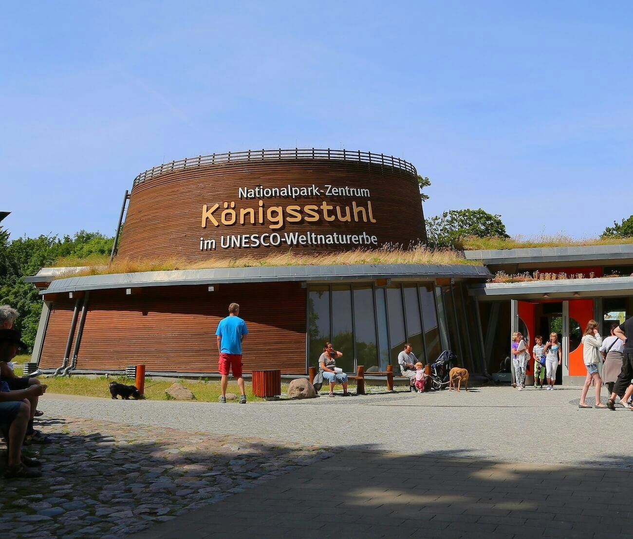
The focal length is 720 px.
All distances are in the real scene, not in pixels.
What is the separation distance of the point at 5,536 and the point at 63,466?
6.58 feet

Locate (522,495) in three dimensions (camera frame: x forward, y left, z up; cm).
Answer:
(538, -153, -168)

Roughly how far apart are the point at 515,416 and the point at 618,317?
17281mm

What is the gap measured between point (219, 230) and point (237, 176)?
1.87 meters

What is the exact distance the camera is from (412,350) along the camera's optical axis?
2134 centimetres

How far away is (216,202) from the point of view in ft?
78.5

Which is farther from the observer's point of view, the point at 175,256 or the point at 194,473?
the point at 175,256

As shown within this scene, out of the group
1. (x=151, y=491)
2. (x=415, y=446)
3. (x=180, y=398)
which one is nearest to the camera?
(x=151, y=491)

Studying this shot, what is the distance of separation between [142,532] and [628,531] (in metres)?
3.05

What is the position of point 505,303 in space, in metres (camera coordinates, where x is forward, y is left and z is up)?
(26.34, -6.88, -1.24)

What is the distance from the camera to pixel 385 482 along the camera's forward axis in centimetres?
591

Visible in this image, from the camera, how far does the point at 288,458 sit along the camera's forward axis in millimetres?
7074

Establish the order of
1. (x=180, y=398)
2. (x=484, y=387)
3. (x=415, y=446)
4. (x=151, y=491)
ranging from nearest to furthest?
1. (x=151, y=491)
2. (x=415, y=446)
3. (x=180, y=398)
4. (x=484, y=387)

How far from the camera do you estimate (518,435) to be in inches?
338

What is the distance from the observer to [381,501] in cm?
529

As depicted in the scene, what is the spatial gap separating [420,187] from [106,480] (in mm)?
40661

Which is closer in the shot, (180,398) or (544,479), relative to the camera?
(544,479)

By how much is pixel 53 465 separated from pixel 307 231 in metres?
17.4

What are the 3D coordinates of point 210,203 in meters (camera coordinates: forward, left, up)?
(24.00, 3.53, 2.18)

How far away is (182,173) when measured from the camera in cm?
2473

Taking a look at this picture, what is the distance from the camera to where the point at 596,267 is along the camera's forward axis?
27922 millimetres

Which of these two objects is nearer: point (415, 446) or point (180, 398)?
point (415, 446)

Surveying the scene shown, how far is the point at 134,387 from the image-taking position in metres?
14.8
